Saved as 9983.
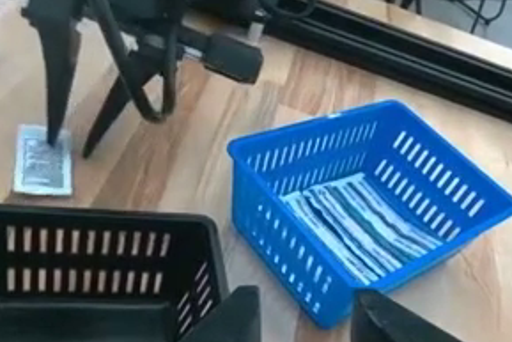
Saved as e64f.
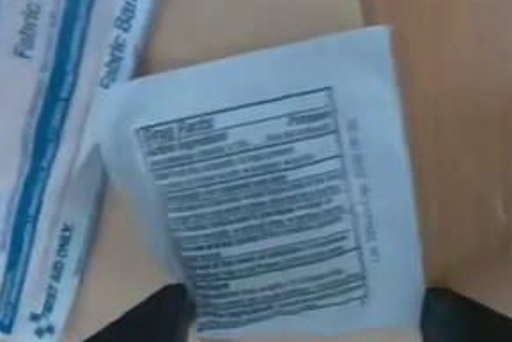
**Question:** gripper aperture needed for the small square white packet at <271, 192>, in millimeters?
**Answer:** 45

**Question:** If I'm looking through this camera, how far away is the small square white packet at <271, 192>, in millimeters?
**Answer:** 93

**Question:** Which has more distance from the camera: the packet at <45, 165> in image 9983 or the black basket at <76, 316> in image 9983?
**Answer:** packet

